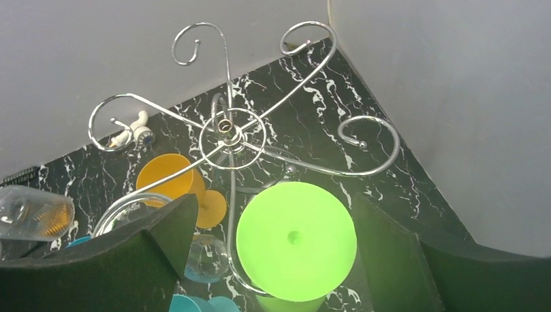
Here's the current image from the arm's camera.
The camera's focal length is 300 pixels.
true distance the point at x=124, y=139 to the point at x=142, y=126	5 centimetres
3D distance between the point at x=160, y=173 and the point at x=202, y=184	6 centimetres
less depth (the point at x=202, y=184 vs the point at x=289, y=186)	the point at x=289, y=186
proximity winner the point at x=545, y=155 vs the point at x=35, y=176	the point at x=545, y=155
